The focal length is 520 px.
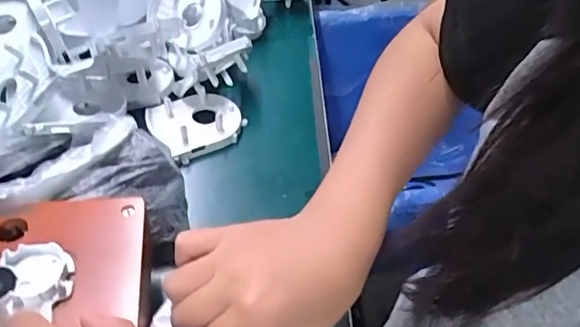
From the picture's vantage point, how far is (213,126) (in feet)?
1.49

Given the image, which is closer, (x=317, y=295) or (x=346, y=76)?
(x=317, y=295)

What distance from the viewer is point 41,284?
281 mm

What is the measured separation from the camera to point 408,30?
1.354 feet

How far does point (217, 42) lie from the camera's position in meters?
0.50

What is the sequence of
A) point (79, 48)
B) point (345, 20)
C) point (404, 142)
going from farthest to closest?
1. point (345, 20)
2. point (79, 48)
3. point (404, 142)

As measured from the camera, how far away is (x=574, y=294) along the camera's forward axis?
9.87 inches

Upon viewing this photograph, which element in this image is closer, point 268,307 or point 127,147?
point 268,307

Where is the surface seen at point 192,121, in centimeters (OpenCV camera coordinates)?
(-8.7, -3.7, 45.9)

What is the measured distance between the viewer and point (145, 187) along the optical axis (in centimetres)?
38.0

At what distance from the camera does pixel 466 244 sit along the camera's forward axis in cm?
26.4

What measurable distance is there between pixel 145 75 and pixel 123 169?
0.12 m

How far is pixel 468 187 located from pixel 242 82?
288mm

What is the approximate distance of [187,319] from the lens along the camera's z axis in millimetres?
282

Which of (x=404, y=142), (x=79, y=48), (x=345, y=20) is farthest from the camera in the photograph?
(x=345, y=20)

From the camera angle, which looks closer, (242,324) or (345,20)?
(242,324)

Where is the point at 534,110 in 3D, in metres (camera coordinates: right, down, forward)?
(0.121, -0.026, 0.263)

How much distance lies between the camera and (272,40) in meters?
0.56

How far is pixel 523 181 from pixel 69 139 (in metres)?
0.33

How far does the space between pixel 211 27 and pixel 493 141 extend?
299mm

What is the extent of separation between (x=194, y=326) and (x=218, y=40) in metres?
0.30

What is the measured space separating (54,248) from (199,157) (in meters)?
0.17

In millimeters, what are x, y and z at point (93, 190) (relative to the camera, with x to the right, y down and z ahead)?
(-138, 19, 360)
